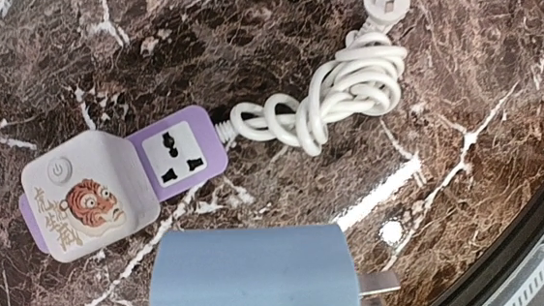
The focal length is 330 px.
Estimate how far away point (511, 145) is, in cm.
27.1
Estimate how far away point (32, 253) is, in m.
0.23
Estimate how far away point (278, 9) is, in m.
0.25
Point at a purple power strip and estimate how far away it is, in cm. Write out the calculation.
Position in the image: (197, 118)
Edges: (163, 118), (196, 185)
Apparent size = √((196 − 163)² + (185 − 118)²) = 75 px
True size ≈ 4.8 cm
Depth = focal length × true size / apparent size = 330 × 4.8 / 75 = 21.1 cm
